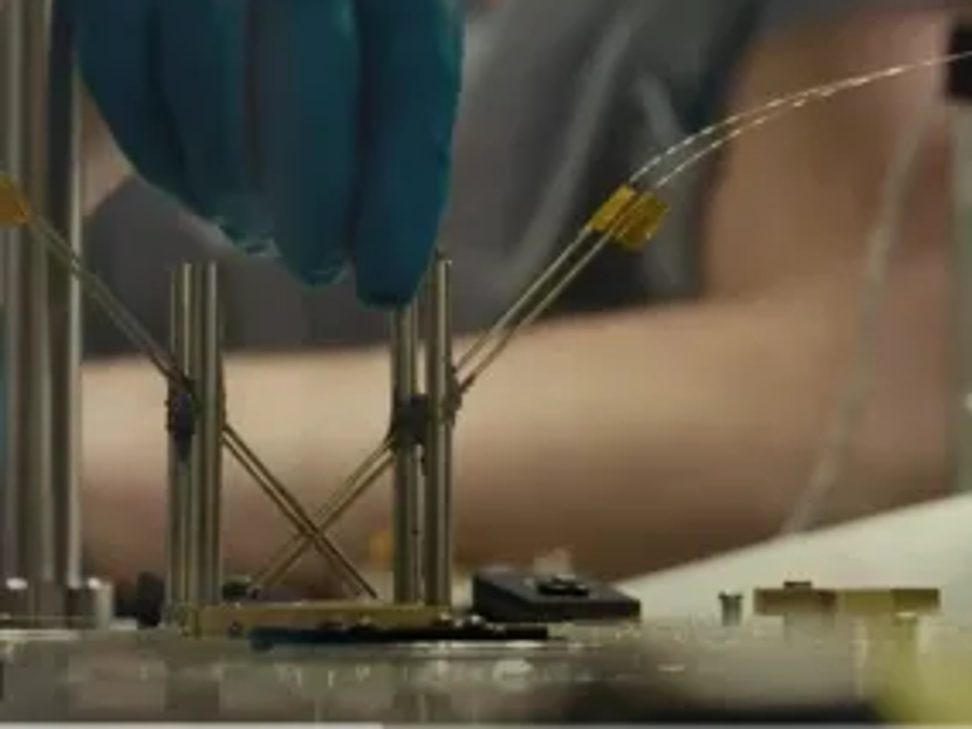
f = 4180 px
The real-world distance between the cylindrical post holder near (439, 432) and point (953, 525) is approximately 0.22 m.
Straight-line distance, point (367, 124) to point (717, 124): 0.14 m.
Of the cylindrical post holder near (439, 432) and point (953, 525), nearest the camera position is the cylindrical post holder near (439, 432).
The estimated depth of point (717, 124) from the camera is 1.25 m.
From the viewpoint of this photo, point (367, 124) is 1.15 m away.
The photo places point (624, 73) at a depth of 1.25 m.
